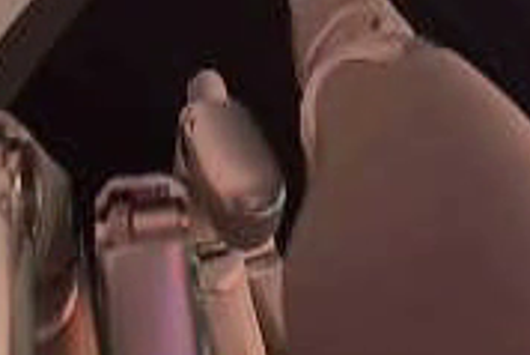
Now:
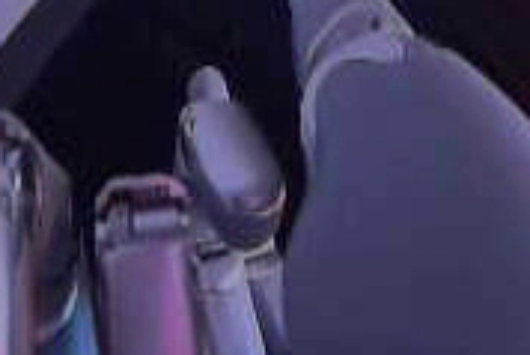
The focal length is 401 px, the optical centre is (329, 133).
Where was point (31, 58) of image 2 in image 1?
[21, 63]
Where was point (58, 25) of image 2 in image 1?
[48, 30]
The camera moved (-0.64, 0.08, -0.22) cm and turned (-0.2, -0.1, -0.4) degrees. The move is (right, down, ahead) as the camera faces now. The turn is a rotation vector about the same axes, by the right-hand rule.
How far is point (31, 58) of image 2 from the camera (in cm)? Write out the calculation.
In image 1: (21, 63)
Lens distortion: too large to triangulate
Depth ~ 24.1 cm
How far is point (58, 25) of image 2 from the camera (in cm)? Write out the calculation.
In image 1: (48, 30)
Lens distortion: too large to triangulate
Depth ~ 25.7 cm
